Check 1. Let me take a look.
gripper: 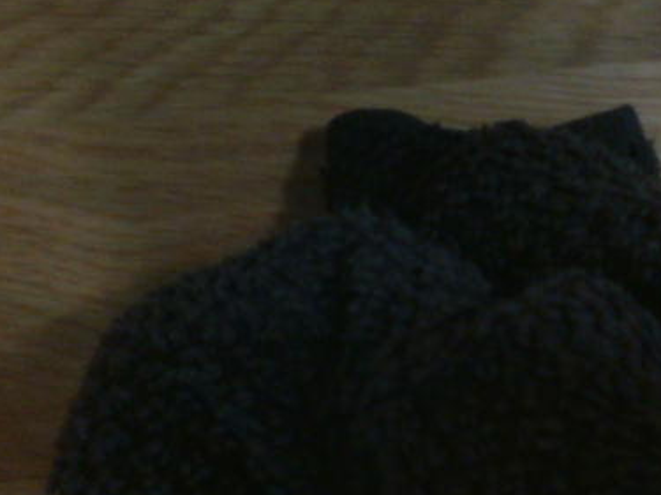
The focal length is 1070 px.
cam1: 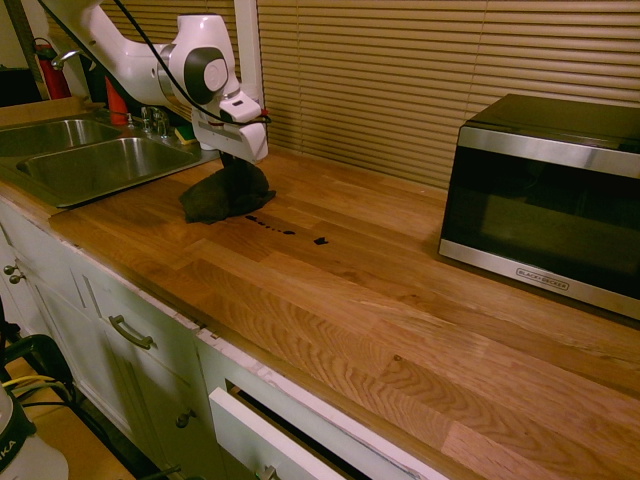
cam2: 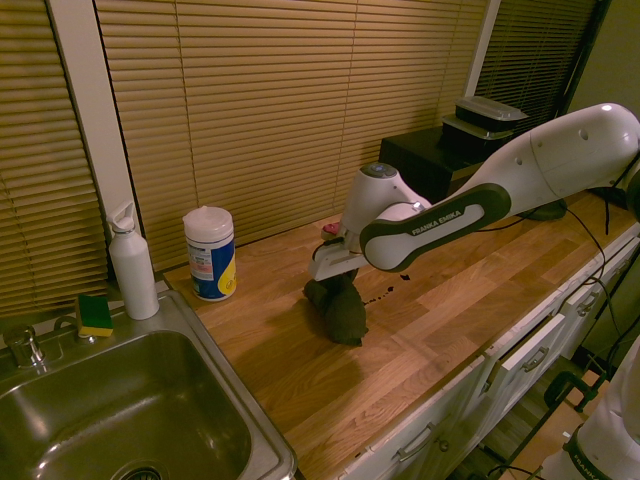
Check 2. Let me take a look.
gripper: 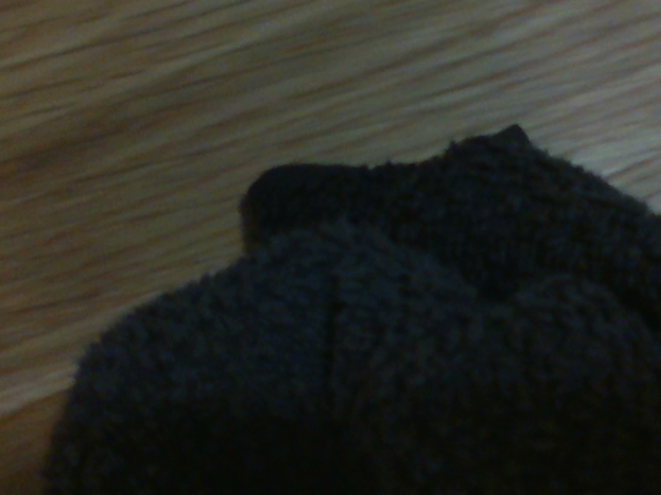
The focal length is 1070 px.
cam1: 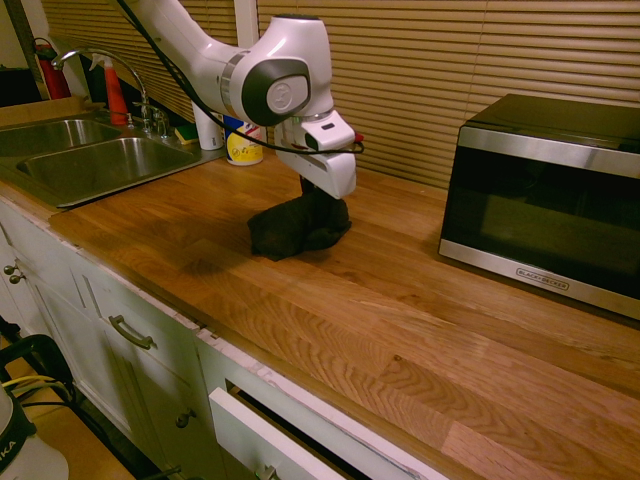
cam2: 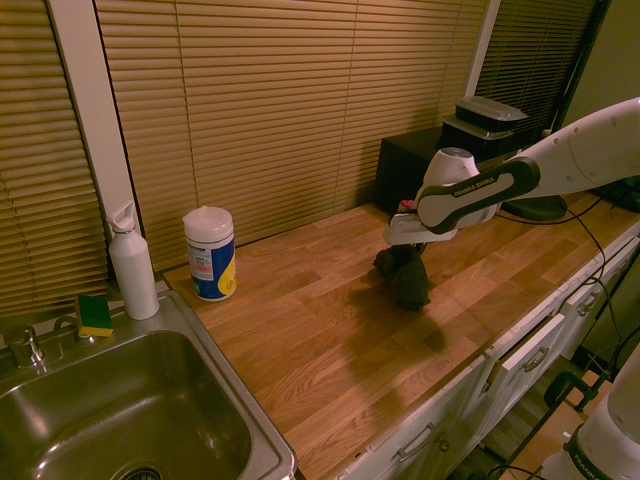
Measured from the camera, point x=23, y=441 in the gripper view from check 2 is 19 centimetres away.
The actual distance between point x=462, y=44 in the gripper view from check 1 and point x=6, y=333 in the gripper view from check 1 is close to 10 centimetres.
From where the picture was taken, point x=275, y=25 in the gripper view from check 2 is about 20 centimetres away.
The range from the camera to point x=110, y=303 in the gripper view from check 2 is 20 centimetres.
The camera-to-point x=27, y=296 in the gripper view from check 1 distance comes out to 20 centimetres.
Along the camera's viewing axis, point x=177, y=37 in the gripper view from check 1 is 21 centimetres out.
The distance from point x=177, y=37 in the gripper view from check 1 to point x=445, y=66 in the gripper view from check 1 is 5 centimetres.
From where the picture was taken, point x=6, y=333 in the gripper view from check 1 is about 20 centimetres away.
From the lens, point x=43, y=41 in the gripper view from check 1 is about 21 centimetres away.
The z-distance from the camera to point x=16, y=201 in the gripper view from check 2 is 20 centimetres.
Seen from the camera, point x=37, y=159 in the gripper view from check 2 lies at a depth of 20 centimetres.
